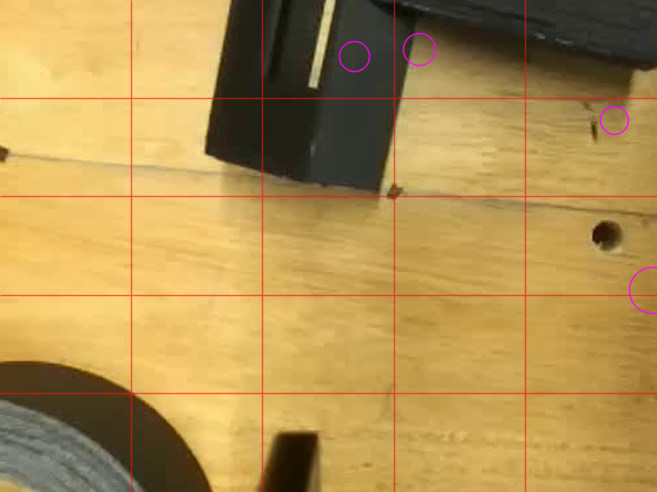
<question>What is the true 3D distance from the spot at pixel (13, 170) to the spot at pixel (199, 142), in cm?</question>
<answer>6 cm</answer>
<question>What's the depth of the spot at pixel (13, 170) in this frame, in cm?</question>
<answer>33 cm</answer>
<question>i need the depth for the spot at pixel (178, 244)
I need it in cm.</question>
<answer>32 cm</answer>
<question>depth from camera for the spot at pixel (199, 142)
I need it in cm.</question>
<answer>32 cm</answer>
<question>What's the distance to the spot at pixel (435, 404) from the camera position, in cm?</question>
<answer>32 cm</answer>
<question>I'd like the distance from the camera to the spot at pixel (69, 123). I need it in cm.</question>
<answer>32 cm</answer>
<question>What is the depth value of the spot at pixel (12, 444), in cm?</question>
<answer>28 cm</answer>
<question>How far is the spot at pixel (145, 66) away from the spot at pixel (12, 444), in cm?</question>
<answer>12 cm</answer>
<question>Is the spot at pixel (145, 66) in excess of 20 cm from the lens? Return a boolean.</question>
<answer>true</answer>
